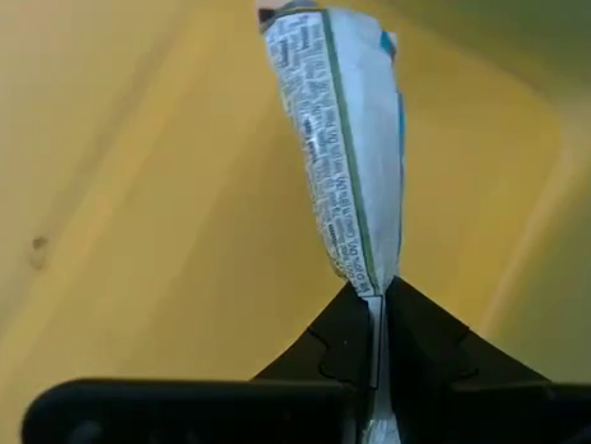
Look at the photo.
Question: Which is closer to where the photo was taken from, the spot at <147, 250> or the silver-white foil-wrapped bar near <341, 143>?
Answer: silver-white foil-wrapped bar near <341, 143>

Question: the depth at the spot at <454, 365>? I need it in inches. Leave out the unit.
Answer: 2.4

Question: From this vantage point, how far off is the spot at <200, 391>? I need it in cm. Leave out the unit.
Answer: 3.5

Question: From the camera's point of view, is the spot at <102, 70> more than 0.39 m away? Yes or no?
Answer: no

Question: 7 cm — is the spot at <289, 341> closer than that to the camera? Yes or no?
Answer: no

